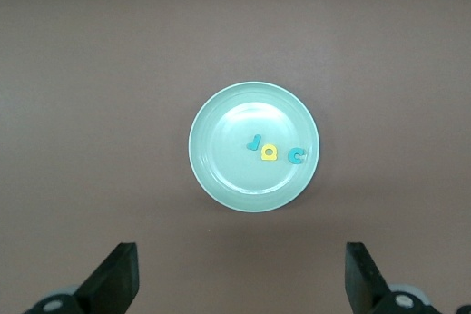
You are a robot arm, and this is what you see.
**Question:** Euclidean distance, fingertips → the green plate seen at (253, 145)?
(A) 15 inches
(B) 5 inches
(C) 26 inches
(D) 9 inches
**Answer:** A

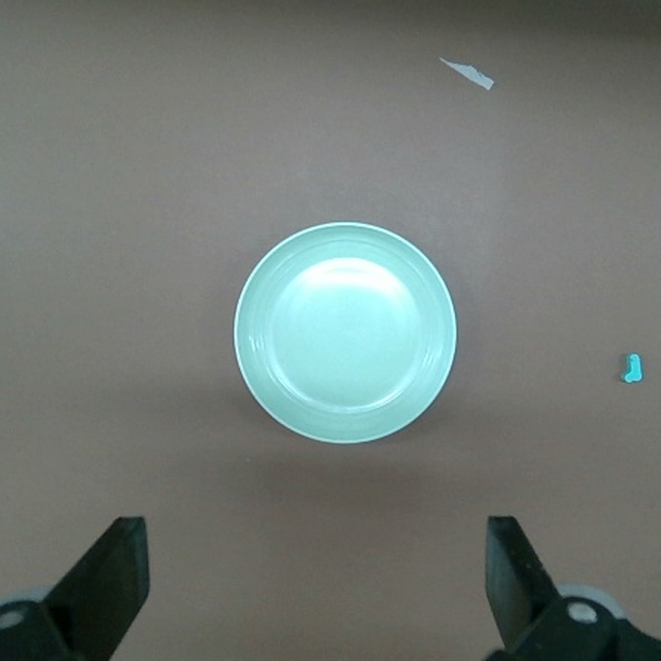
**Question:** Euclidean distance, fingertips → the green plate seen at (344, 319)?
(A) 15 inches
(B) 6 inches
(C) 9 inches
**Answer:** A

